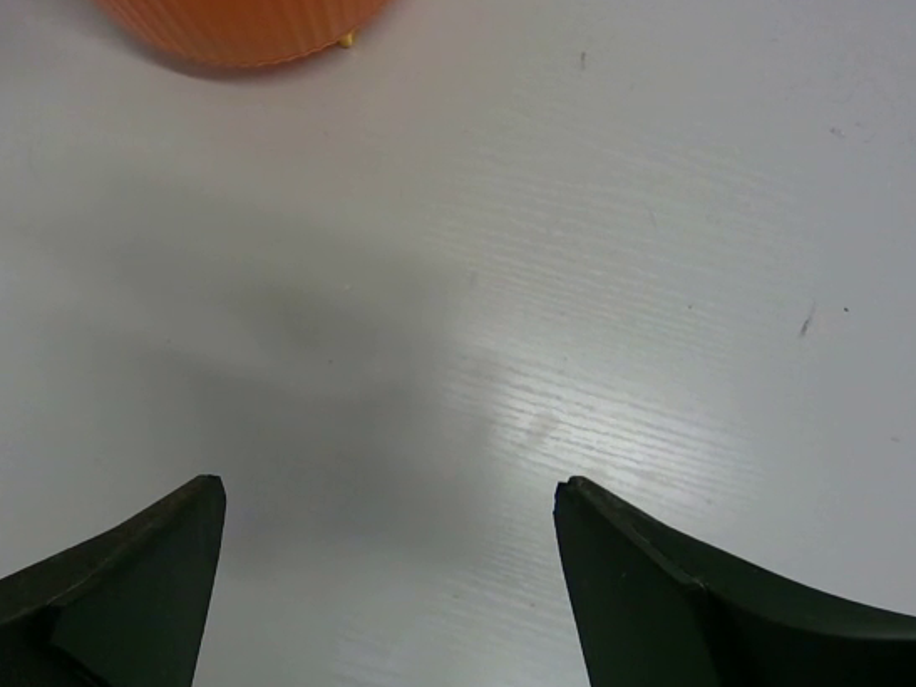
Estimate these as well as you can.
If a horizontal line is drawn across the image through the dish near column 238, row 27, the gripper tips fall below it.
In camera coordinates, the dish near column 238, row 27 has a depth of 0.20m.
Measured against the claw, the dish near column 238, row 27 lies left.
